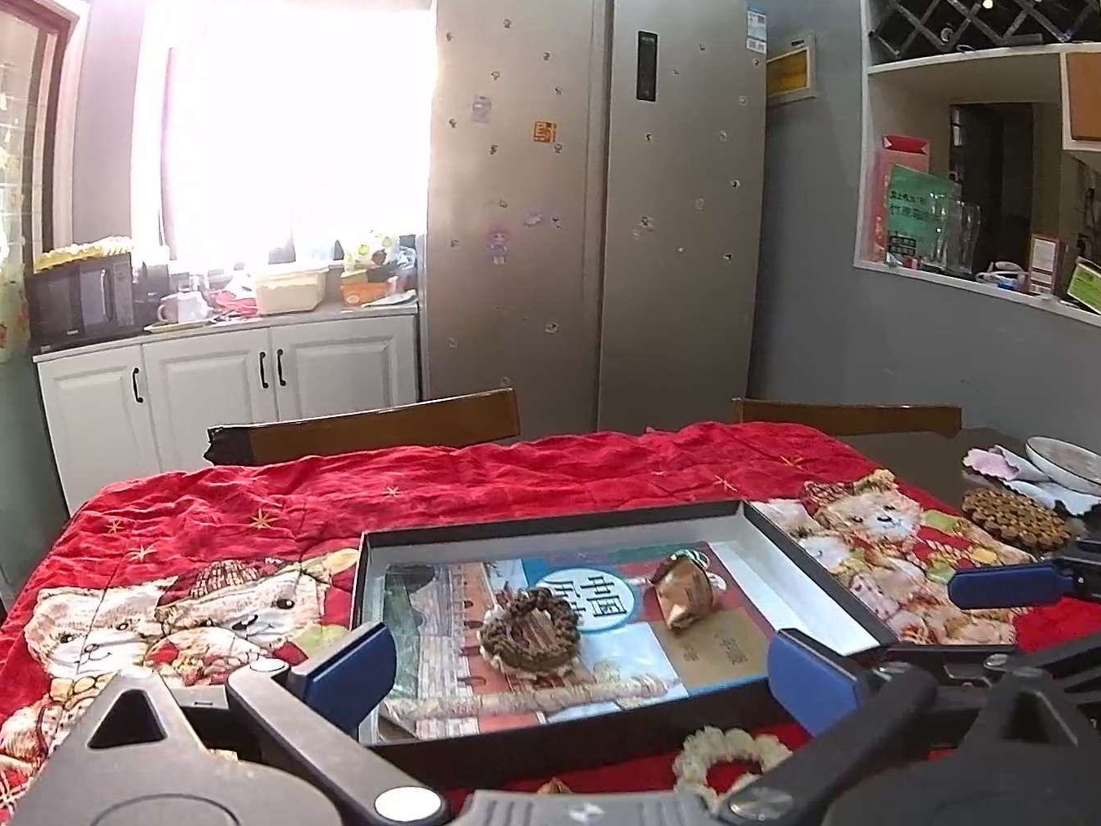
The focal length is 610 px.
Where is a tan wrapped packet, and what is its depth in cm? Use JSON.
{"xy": [684, 595], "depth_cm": 39.4}
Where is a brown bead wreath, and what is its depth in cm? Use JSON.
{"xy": [528, 636], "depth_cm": 36.6}
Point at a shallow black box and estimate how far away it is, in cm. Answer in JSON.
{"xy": [547, 522], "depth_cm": 47.1}
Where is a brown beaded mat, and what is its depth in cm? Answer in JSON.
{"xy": [1013, 515], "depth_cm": 59.7}
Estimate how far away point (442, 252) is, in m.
1.337
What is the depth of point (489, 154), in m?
1.270
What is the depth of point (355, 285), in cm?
177.8
